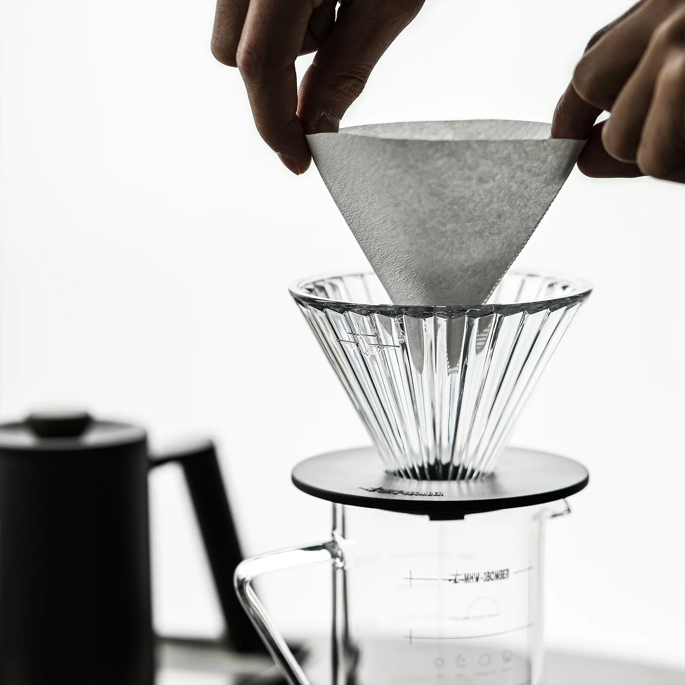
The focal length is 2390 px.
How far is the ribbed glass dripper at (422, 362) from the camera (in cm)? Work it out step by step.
Edge pixels: (290, 293), (590, 293)
Physical size ≈ 11.0 cm
Size in pixels = 590 − 290 = 300 px
Distance from the camera = focal length × physical size / size in pixels = 2390 × 11.0 / 300 = 87.6 cm
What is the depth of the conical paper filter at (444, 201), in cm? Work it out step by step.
Edge pixels: (307, 142), (582, 142)
Physical size ≈ 9.8 cm
Size in pixels = 582 − 307 = 275 px
Distance from the camera = focal length × physical size / size in pixels = 2390 × 9.8 / 275 = 85.2 cm
